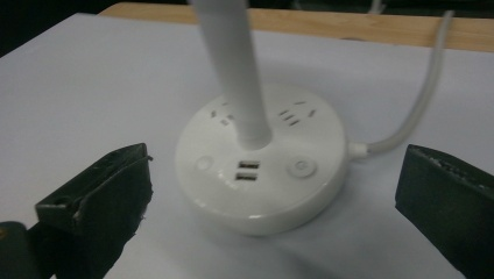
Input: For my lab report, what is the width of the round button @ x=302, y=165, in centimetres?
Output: Around 1.6 centimetres, I'd say.
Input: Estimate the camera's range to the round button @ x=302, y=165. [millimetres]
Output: I'd estimate 148 millimetres.
